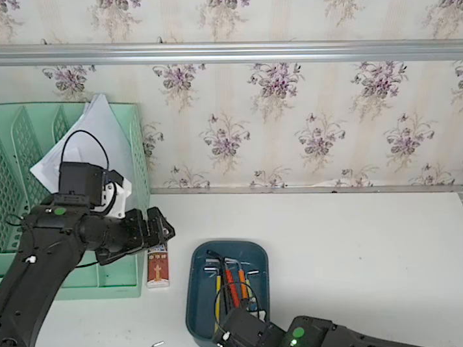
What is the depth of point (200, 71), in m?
1.029
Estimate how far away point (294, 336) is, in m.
0.591
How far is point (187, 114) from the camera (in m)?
1.115
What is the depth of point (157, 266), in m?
1.059
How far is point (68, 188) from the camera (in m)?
0.678
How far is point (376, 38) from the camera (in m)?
0.982
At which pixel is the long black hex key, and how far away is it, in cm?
(225, 297), 101.4 cm
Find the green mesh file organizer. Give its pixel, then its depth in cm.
(10, 138), 97.5 cm
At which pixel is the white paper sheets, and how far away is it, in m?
(98, 136), 0.761 m
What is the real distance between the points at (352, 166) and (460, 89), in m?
0.302
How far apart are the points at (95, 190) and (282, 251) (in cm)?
52.2
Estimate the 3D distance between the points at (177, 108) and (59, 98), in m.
0.264
